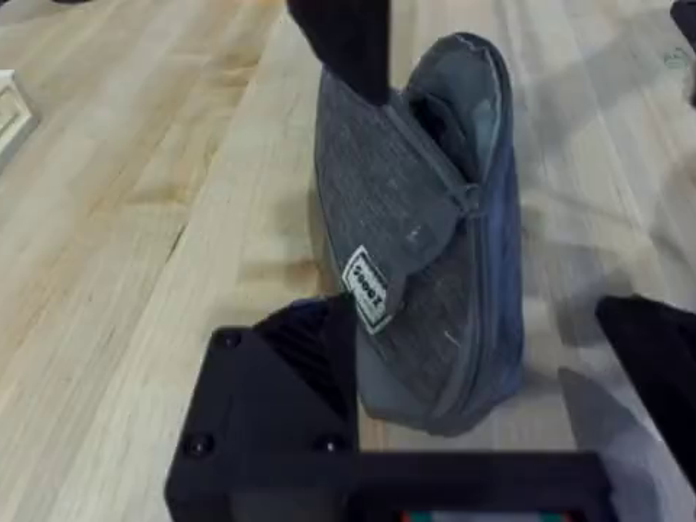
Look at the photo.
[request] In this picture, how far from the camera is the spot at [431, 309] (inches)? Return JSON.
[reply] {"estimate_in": 8}
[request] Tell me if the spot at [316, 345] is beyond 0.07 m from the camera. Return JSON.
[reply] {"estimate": true}
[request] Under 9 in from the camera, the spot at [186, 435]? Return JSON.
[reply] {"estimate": true}
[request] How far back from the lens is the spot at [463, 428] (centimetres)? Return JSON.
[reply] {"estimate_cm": 23}
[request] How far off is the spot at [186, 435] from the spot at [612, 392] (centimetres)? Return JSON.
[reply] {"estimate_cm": 20}
